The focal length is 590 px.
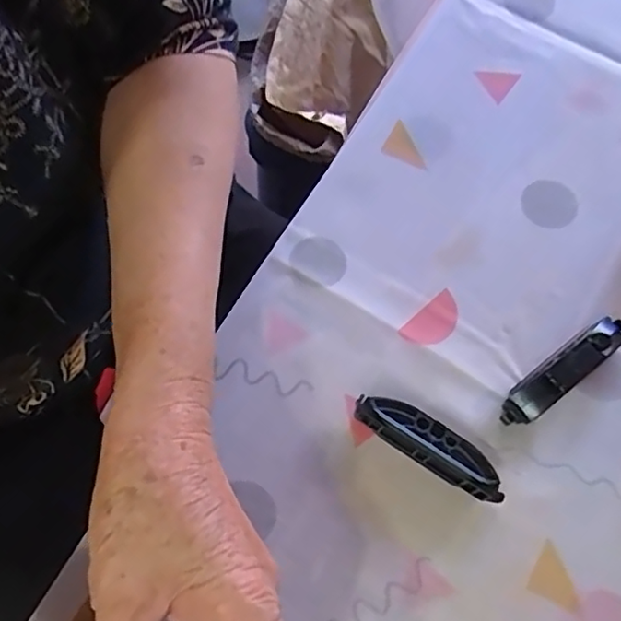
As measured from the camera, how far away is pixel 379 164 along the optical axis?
36.8cm

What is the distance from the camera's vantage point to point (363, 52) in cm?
79.1

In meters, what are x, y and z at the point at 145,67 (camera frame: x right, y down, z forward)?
(-0.080, -0.116, 0.287)

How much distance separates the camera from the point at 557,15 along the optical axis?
407 mm

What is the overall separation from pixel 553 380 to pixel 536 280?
6.5 cm

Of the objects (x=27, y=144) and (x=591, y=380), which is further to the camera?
(x=591, y=380)

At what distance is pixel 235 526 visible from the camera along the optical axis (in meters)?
0.219

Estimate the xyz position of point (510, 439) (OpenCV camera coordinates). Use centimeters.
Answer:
(10.3, 6.7, 31.2)

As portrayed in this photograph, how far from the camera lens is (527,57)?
39.8 cm

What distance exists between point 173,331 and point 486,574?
0.190 meters

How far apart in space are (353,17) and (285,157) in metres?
0.198

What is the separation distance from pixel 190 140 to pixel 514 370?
206 mm

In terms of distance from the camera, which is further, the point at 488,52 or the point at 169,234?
the point at 488,52

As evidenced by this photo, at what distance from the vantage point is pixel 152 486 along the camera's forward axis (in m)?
0.210

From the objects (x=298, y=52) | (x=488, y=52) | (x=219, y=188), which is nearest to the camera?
(x=219, y=188)

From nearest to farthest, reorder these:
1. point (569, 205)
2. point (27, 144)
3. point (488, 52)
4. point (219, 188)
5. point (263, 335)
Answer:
point (27, 144), point (219, 188), point (263, 335), point (569, 205), point (488, 52)

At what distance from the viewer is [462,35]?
0.400 m

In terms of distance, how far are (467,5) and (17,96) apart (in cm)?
29.6

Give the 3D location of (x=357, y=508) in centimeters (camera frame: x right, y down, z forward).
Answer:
(2.3, 10.0, 29.6)

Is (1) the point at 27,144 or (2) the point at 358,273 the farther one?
(2) the point at 358,273

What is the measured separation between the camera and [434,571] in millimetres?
288

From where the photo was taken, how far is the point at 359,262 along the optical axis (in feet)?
1.128

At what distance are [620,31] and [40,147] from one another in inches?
14.09
